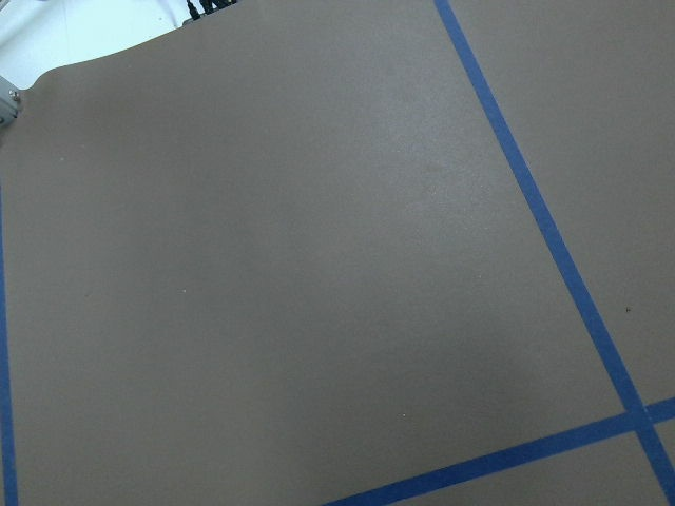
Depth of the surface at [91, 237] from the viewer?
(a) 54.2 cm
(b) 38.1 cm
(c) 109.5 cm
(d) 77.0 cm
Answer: (b) 38.1 cm
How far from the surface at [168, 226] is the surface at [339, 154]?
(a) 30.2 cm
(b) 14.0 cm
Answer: (b) 14.0 cm
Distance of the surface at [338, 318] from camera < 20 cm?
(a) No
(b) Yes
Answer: (a) No
